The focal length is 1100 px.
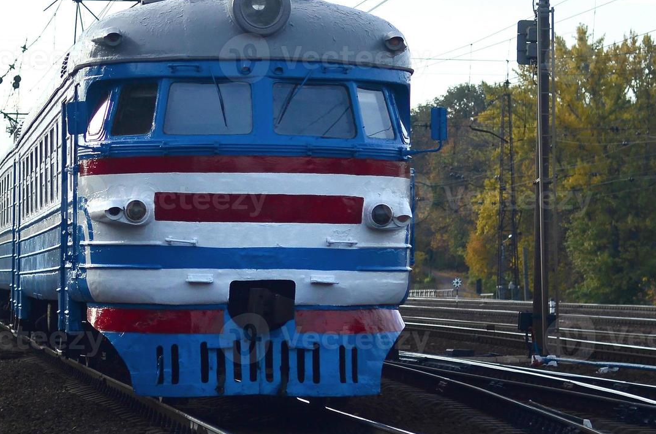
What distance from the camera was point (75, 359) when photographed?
1329 centimetres

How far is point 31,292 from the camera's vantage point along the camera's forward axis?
12.7 m

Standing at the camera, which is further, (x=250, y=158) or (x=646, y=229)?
(x=646, y=229)

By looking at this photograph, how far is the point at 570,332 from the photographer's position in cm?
2094

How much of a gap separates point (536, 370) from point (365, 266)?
509 centimetres

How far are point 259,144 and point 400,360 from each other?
20.3ft

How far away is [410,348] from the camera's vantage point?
18.4 metres

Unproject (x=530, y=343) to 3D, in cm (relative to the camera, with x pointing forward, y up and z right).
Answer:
(1644, -188, 300)

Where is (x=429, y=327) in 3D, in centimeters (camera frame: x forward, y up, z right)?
(2233, -223, 205)

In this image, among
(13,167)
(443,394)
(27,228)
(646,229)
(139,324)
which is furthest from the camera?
(646,229)

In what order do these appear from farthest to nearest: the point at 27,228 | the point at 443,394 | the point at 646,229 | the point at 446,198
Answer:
the point at 446,198, the point at 646,229, the point at 27,228, the point at 443,394

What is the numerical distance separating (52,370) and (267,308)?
20.7ft

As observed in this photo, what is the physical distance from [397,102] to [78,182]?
2.69m

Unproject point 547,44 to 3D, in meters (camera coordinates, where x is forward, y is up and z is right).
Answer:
(16.47, 2.56, 3.26)

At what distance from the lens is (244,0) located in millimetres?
8453

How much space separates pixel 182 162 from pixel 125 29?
1.24m

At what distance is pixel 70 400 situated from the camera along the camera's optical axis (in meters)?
10.6

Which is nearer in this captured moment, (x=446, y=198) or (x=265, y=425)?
(x=265, y=425)

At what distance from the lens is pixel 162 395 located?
786 cm

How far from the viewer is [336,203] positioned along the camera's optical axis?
8.38 metres

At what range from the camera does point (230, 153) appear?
26.8ft

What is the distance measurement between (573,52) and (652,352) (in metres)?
31.2

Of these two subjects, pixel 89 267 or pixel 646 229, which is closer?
pixel 89 267
